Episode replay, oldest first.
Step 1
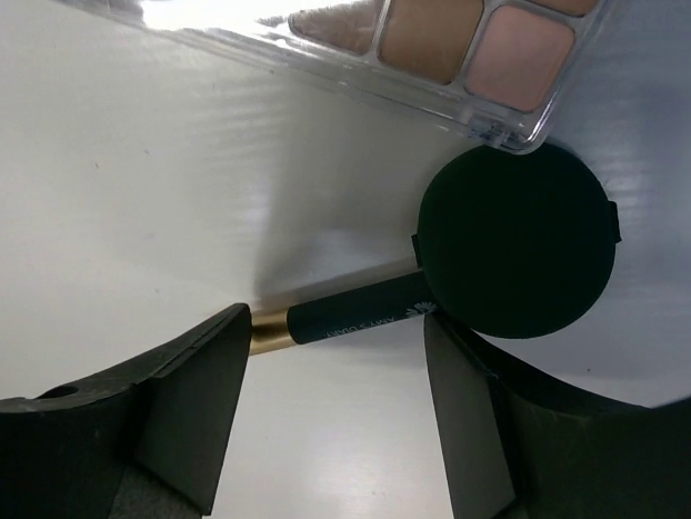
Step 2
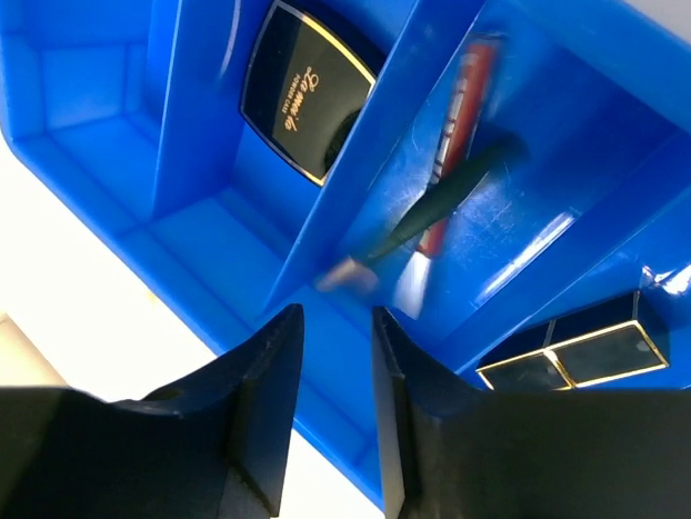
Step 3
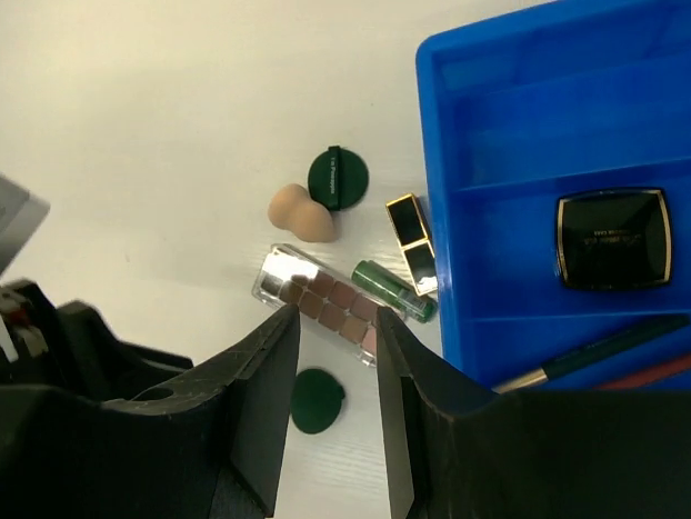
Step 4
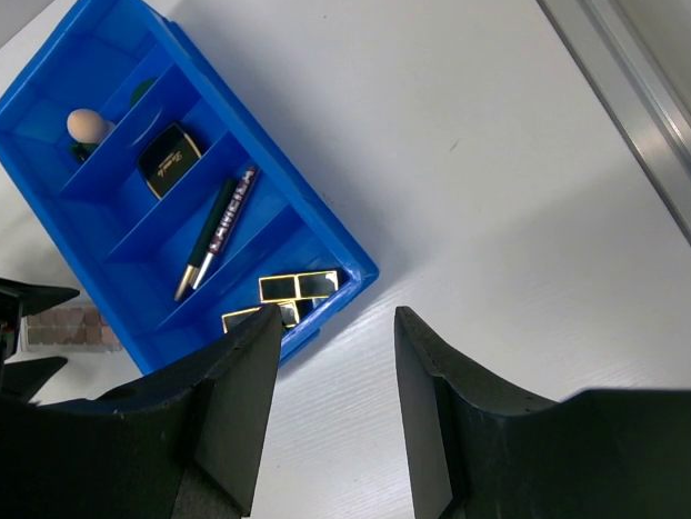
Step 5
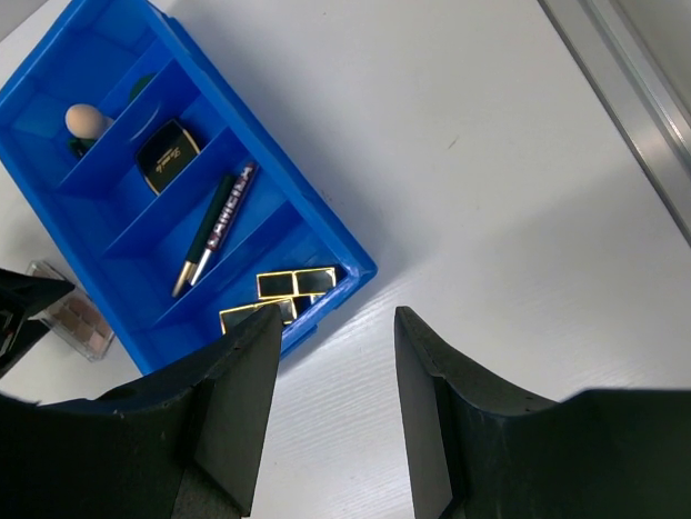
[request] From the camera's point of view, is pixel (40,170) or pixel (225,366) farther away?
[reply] Looks like pixel (40,170).
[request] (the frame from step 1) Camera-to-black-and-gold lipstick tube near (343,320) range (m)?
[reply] The black-and-gold lipstick tube near (343,320) sits about 0.144 metres away.
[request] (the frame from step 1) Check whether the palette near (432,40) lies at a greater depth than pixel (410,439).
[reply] no
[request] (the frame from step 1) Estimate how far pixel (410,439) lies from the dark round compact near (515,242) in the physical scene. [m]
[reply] That's roughly 0.113 metres.
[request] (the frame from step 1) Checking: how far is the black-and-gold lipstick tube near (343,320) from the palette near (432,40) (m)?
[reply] roughly 0.086 metres
